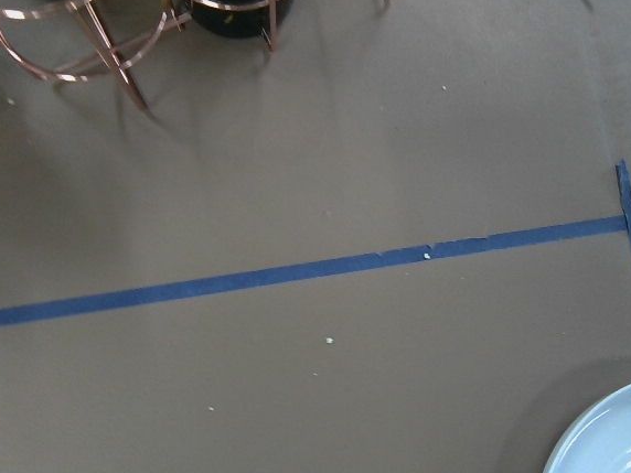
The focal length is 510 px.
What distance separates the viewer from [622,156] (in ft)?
1.092

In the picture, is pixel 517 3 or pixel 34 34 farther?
pixel 517 3

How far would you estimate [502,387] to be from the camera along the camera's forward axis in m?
0.307

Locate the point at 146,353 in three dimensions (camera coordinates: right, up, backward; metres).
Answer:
(-0.095, -0.066, -0.291)

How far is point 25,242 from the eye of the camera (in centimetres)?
29.3

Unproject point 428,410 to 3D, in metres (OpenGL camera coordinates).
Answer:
(0.066, -0.102, -0.301)

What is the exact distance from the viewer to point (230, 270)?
11.85 inches

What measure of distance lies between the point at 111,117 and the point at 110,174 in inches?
1.39

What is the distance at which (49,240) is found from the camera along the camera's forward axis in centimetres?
29.4

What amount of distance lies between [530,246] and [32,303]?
0.296 metres

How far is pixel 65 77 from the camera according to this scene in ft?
1.000

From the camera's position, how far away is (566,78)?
0.337 meters

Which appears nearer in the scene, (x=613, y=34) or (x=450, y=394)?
(x=450, y=394)

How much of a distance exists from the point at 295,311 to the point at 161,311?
0.076m

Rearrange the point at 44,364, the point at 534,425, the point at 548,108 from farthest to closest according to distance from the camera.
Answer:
1. the point at 548,108
2. the point at 534,425
3. the point at 44,364

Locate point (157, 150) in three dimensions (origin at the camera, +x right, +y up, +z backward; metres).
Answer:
(-0.094, 0.051, -0.306)

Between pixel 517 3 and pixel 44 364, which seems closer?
pixel 44 364

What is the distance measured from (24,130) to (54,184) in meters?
0.037

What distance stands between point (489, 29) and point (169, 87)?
210mm

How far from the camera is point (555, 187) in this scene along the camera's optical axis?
1.069 ft

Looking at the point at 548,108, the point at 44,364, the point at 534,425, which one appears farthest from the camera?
the point at 548,108

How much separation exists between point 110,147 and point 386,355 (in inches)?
8.05

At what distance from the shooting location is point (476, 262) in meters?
0.315
